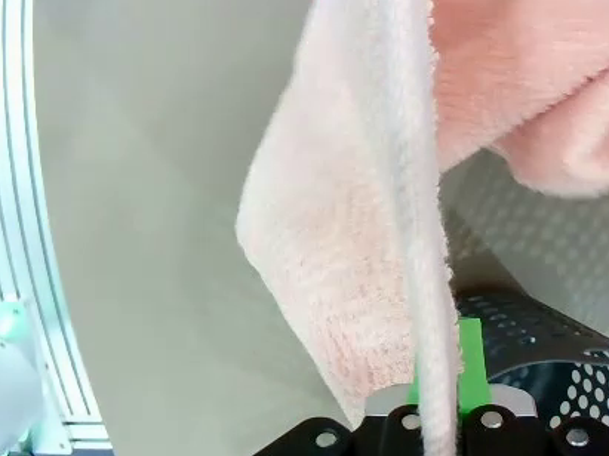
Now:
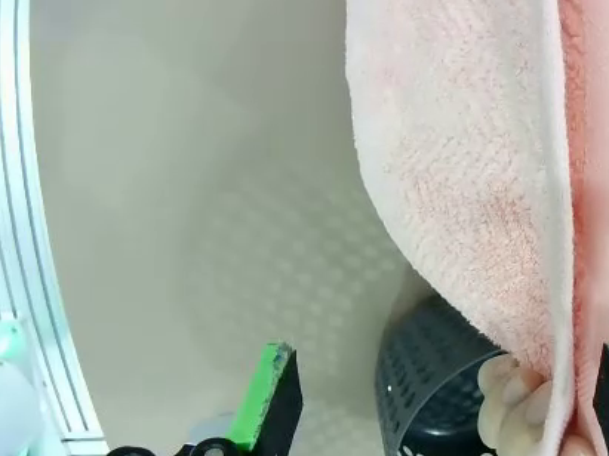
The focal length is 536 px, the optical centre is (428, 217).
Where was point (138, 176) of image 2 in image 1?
[141, 163]
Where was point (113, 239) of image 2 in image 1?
[114, 226]
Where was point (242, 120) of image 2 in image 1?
[250, 106]
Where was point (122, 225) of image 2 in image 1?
[124, 213]
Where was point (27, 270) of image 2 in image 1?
[31, 252]
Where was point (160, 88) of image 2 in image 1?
[166, 71]
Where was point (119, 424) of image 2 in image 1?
[118, 413]
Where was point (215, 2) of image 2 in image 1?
out of view
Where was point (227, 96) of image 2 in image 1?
[235, 81]
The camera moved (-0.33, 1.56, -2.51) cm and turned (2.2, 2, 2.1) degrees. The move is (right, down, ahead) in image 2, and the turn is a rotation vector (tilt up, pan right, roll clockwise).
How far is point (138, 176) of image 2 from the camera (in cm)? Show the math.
Same point in image 1: (141, 163)
Lens distortion: too large to triangulate
Depth ≈ 46.1 cm
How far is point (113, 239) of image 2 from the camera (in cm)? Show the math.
Same point in image 1: (114, 226)
Lens distortion: too large to triangulate
Depth ≈ 46.2 cm
